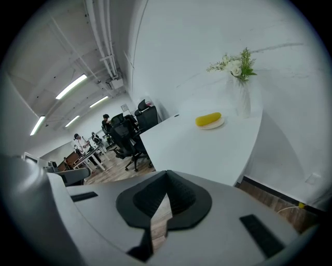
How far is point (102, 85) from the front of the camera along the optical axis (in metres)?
2.67

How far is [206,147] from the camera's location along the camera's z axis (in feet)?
0.94

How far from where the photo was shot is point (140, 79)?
1678 millimetres

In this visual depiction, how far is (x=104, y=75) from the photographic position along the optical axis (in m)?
2.38

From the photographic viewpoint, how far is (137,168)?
169.9 cm

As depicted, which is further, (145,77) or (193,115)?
(145,77)

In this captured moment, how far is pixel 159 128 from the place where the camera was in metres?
0.84

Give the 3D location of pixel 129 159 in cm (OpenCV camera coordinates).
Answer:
(-120.9, 83.9, 225.6)

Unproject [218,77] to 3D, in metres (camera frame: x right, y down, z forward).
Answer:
(0.364, -0.386, 0.435)

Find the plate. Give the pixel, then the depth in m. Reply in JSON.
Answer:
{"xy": [212, 125], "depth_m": 0.405}

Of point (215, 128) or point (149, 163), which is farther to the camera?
point (149, 163)

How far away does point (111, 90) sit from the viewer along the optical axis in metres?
3.65

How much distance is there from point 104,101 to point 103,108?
17.73 inches

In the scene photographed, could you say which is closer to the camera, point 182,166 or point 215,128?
point 182,166

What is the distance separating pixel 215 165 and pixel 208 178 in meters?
0.05

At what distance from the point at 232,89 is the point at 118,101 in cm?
569.9

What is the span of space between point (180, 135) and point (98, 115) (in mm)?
5640

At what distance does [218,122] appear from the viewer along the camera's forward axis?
1.314 feet
